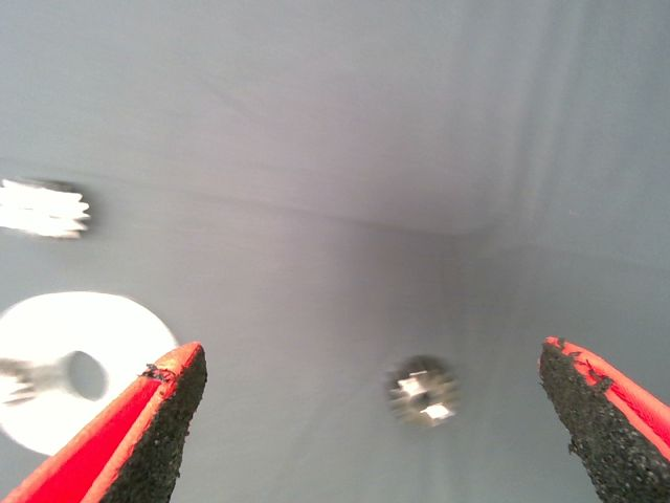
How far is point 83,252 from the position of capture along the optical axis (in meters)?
0.289

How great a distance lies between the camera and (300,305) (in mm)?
317

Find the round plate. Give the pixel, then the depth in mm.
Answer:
(63, 362), 297 mm

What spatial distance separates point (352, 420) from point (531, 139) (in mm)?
273

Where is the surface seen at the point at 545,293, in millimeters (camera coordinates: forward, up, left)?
(345, -42, -177)

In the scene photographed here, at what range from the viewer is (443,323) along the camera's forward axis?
13.32 inches

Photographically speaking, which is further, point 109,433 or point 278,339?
point 278,339

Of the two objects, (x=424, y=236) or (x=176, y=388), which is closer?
(x=176, y=388)

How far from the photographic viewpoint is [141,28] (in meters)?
0.259

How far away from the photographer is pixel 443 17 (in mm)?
291

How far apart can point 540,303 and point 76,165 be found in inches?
14.81

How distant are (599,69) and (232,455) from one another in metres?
0.430

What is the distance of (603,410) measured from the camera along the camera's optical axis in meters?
0.075

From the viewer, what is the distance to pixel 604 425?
75 millimetres

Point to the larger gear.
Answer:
[421, 391]

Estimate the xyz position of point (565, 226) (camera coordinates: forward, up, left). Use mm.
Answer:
(338, 16, -190)

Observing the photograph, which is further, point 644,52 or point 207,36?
point 644,52

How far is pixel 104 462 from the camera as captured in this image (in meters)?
0.061

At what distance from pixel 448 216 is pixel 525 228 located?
0.069 metres
